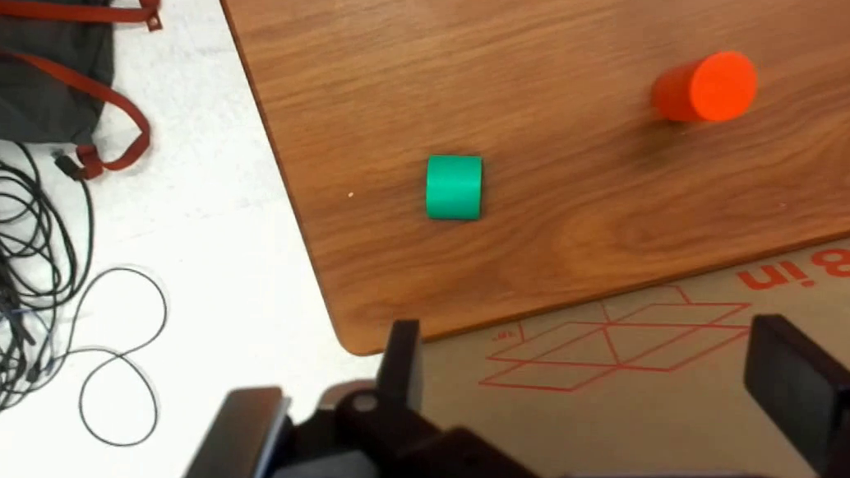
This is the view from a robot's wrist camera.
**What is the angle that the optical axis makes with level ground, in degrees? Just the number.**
77

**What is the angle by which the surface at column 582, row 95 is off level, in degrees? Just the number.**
0

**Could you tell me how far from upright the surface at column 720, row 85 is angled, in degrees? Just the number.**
86

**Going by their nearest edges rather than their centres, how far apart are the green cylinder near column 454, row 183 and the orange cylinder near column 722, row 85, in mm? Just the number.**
96

